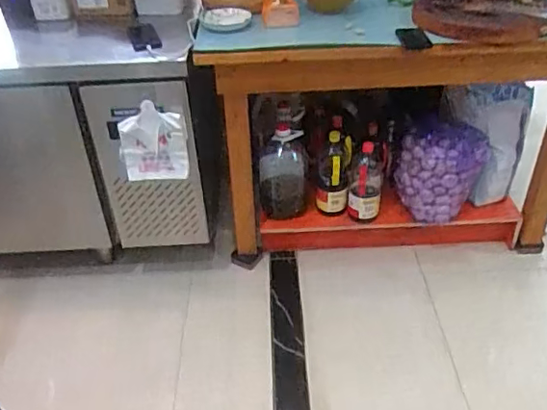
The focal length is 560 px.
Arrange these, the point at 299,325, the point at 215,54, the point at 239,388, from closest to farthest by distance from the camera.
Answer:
the point at 215,54 → the point at 239,388 → the point at 299,325

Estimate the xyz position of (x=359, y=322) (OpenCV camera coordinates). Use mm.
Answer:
(284, 389, 1847)

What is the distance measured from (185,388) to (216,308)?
0.972 ft

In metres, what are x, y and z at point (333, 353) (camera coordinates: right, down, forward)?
(0.196, 0.484, 1.822)

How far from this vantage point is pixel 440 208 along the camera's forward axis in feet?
6.427

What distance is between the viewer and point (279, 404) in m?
1.763

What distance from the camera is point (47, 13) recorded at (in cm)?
176.4

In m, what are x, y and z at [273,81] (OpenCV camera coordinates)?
(-0.001, -0.354, 1.601)

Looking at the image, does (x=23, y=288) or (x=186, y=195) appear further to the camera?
(x=23, y=288)

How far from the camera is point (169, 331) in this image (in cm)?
185.4

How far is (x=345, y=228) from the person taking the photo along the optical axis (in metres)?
2.018

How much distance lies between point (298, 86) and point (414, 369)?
923 mm

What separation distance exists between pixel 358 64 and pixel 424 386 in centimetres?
96.1

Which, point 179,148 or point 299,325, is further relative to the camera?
point 299,325

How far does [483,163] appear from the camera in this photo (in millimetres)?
1812

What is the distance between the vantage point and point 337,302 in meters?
1.902

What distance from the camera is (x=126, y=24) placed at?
172.5 cm

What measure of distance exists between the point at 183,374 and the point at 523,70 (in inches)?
53.81

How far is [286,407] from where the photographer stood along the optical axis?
69.12 inches

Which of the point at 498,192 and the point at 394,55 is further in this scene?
the point at 498,192

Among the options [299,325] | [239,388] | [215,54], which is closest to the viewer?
[215,54]

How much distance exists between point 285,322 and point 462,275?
65.4cm

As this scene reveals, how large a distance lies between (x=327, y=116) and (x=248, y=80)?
0.624 metres
